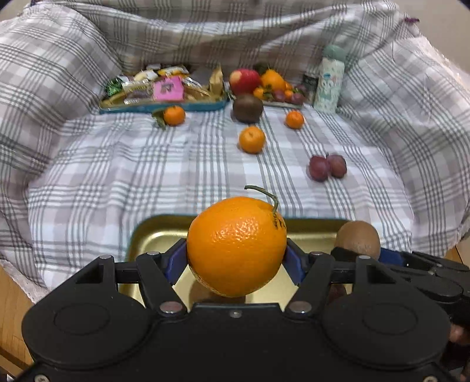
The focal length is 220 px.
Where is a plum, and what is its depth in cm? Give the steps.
Position in the image: (319, 166)
Edges: (308, 166), (330, 171)
Apparent size = sqrt((330 - 308)**2 + (171 - 166)**2) = 23 px
Physical size ~ 3.6 cm
Distance from the camera = focal length * physical size / apparent size = 220 * 3.6 / 23 = 34.4 cm
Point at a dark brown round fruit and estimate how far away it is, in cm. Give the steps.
Position in the image: (247, 107)
Edges: (232, 108), (263, 108)
Apparent size = 263 - 232 = 31 px
Physical size ~ 6.2 cm
Distance from the camera = focal length * physical size / apparent size = 220 * 6.2 / 31 = 44.0 cm
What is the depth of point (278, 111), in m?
0.500
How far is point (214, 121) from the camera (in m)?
0.417
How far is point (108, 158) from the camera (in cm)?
32.7
